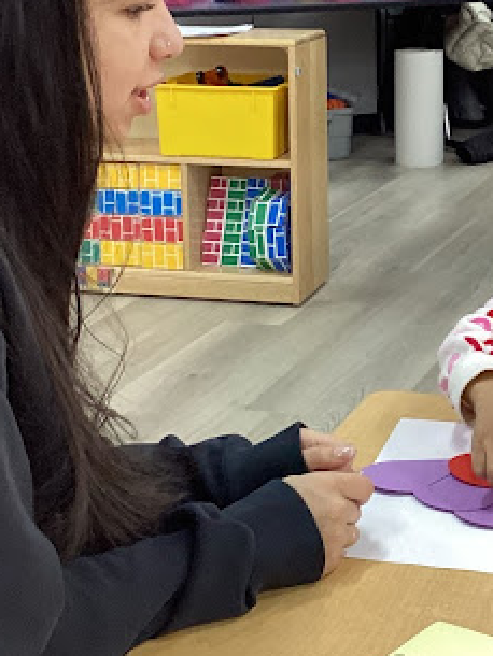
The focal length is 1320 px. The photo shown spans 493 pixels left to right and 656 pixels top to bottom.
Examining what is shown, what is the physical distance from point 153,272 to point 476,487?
2.88 metres

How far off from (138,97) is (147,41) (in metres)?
0.06

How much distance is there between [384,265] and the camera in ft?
13.6

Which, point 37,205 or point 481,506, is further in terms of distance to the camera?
point 481,506

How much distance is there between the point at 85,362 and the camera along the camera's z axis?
3.56ft

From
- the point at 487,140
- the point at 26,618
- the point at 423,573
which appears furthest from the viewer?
the point at 487,140

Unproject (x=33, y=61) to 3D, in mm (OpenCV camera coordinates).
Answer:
(-134, -169, 842)

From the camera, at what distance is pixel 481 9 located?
5.69 meters

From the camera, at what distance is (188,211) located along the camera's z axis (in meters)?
3.82

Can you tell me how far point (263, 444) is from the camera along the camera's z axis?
112cm

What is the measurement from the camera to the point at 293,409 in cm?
300

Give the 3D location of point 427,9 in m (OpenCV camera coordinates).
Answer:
(0.80, -1.42, 5.76)

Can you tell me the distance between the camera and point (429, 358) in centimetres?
331

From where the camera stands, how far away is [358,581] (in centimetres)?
94

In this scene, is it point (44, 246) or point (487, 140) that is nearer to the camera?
point (44, 246)

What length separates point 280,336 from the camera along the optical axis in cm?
351

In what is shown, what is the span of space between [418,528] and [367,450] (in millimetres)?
166

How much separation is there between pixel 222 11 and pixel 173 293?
131 centimetres

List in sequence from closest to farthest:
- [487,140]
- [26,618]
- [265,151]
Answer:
[26,618]
[265,151]
[487,140]

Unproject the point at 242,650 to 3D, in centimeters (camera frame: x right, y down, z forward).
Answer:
(0, 20, 86)

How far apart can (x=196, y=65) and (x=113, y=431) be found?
2887mm

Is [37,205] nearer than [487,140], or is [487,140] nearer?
[37,205]

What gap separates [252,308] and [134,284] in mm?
394
